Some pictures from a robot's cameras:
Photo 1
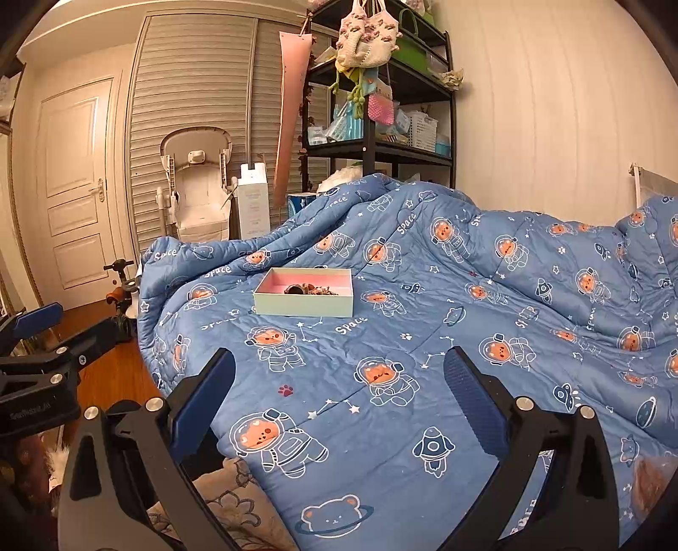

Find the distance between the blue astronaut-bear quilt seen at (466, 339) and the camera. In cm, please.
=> 43.2
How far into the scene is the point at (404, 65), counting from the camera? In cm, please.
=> 94.0
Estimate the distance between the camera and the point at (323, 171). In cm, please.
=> 218.0
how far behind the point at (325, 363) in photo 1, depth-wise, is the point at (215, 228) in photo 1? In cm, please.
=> 104.7
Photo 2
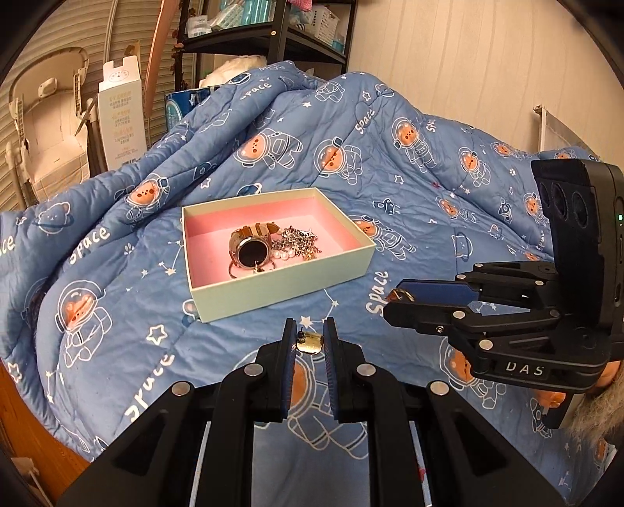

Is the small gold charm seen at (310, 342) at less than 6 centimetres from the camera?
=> Nope
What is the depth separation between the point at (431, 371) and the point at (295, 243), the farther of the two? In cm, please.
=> 10.9
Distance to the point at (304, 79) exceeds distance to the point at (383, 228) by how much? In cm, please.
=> 20.8
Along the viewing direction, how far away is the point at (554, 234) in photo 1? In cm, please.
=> 54.5
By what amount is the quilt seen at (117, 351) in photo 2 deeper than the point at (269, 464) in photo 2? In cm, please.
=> 3.3
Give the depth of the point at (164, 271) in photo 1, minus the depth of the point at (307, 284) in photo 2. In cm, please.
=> 29.9
